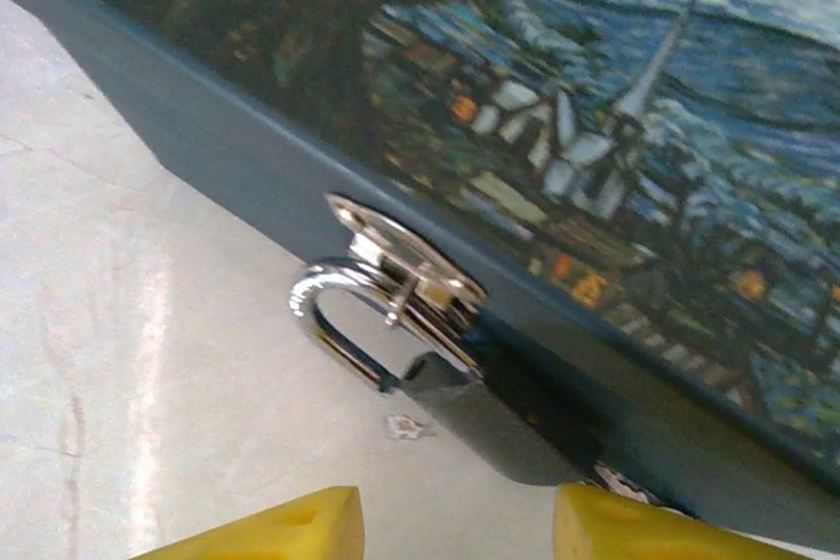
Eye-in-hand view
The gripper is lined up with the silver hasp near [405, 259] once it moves 0.01 m to the left and 0.04 m up.
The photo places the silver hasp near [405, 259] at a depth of 0.07 m.
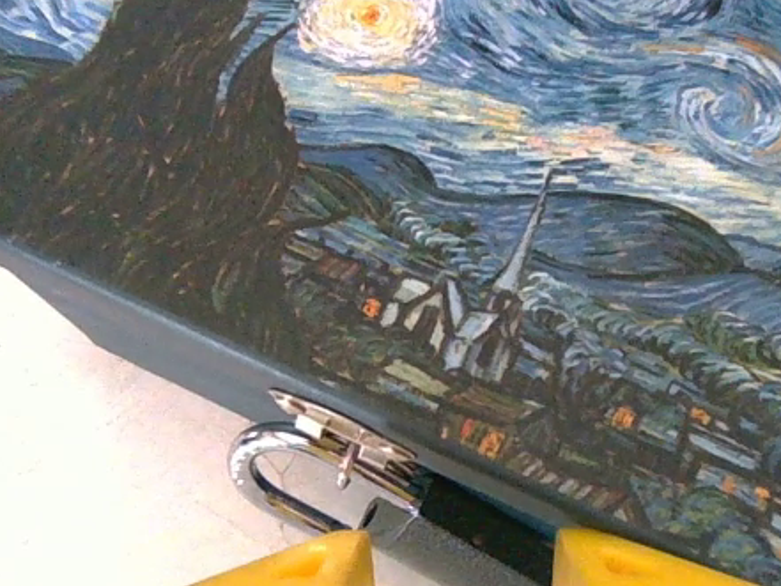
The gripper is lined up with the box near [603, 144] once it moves 0.02 m to the right and 0.05 m up.
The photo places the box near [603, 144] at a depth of 0.11 m.
